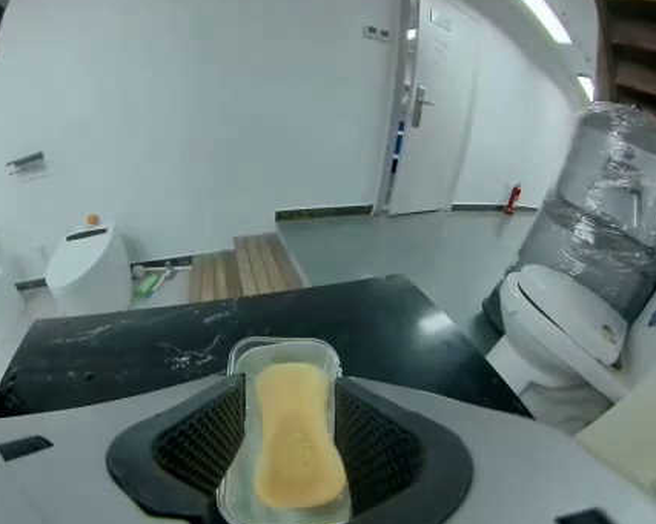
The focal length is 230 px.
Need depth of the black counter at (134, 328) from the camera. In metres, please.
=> The black counter at (134, 328) sits about 0.19m away.
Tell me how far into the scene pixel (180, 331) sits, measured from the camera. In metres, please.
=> Maybe 0.20m.
